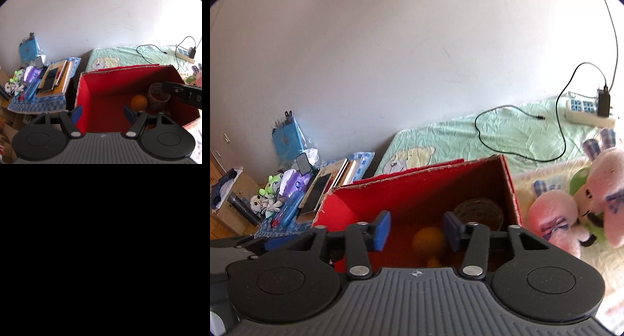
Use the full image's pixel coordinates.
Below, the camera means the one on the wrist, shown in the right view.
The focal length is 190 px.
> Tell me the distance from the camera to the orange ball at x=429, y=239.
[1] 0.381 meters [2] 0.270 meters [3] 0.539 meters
[2] 0.270 meters
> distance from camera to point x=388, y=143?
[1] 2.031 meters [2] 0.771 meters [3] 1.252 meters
[2] 0.771 meters
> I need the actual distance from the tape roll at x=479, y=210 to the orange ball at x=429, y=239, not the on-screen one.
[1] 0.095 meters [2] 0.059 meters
[1] 0.095 meters
